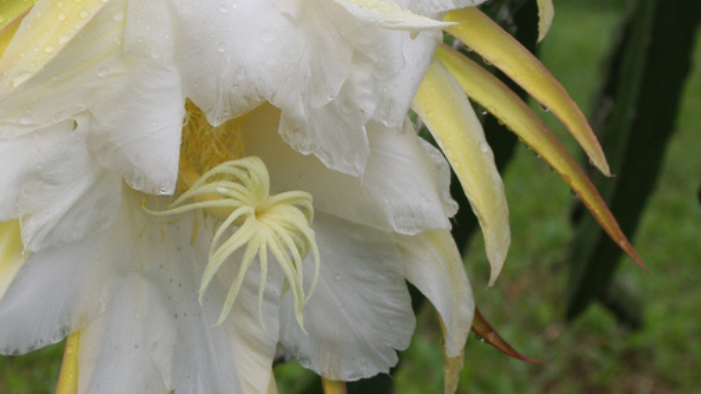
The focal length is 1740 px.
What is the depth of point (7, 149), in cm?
52.9
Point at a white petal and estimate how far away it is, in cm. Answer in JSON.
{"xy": [120, 383], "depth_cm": 58.3}
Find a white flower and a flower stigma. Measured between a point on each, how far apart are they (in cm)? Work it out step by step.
White flower: at (217, 170), depth: about 56.6 cm
Flower stigma: at (242, 210), depth: about 55.9 cm
Offset across the image: about 1.5 cm
Depth offset = 56.6 - 55.9 = 0.7 cm
Straight-line distance = sqrt(offset across the image^2 + depth offset^2) = sqrt(1.5^2 + 0.7^2) = 1.7 cm
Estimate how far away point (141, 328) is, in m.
0.588
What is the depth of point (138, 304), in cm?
59.0
